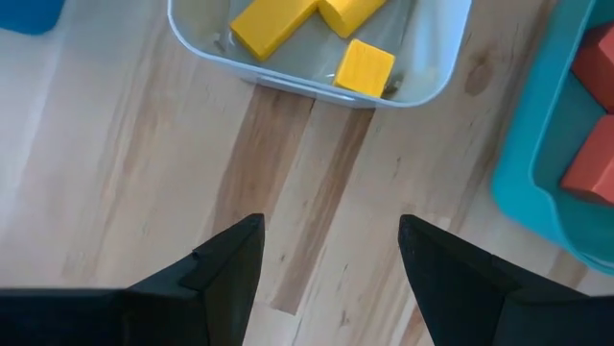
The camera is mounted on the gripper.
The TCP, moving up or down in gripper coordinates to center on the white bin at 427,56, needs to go 0.06 metres up.
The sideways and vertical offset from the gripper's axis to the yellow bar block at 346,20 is 0.01 metres right and 0.08 metres up.
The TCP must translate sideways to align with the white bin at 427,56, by 0.06 metres right.
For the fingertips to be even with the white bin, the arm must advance 0.09 metres.
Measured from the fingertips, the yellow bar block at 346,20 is 0.15 metres away.
